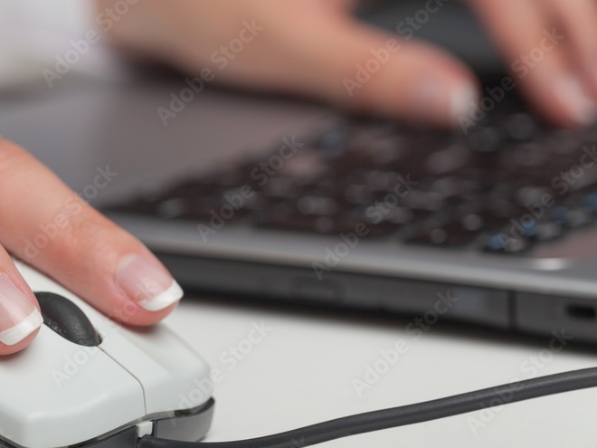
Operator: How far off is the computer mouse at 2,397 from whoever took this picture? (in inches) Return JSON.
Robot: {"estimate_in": 12.1}
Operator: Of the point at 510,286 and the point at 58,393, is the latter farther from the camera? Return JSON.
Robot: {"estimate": false}
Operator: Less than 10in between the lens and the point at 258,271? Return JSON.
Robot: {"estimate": false}
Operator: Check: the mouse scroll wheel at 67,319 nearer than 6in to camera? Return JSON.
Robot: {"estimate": false}
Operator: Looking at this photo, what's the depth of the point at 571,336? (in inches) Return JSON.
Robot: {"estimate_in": 14.3}
